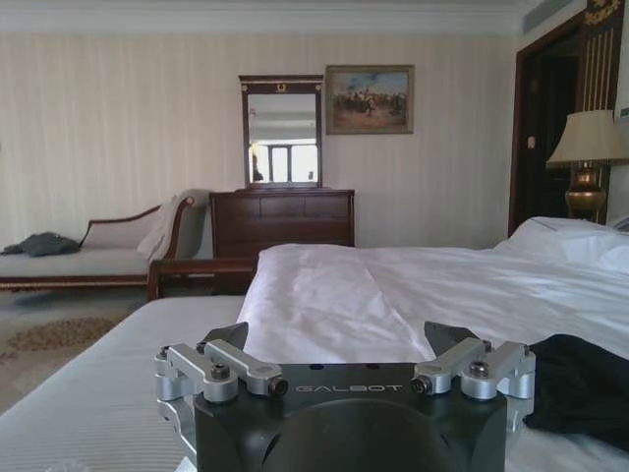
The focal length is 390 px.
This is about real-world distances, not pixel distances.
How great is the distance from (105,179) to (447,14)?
3.434 m

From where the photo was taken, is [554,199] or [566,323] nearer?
[566,323]

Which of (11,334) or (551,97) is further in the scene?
(551,97)

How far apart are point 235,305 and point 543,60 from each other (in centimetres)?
351.8

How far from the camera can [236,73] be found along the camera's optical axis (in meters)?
3.445

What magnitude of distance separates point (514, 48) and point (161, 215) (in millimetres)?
3470

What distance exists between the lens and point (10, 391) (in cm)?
174.5

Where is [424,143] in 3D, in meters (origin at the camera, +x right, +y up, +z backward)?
(0.997, 0.915, -3.605)

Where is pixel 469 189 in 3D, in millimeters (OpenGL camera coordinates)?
(1447, 495, -3677)

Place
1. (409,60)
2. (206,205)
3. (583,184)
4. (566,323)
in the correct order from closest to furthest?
(566,323) < (583,184) < (206,205) < (409,60)

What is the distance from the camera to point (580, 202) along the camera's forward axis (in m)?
2.395

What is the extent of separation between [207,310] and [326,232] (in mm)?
1864

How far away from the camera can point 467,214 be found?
370.5 cm

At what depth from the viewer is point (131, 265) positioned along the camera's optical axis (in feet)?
9.585

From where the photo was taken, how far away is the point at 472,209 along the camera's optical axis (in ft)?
12.146

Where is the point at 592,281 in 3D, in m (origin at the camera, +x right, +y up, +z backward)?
(0.672, -0.098, -0.940)

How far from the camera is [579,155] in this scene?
2.291m

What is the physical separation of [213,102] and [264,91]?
474 millimetres

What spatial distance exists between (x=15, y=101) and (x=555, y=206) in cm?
486.9

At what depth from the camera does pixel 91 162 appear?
3471 millimetres

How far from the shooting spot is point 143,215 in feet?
11.321

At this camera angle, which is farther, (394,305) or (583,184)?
(583,184)

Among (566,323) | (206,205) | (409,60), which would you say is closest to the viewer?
(566,323)
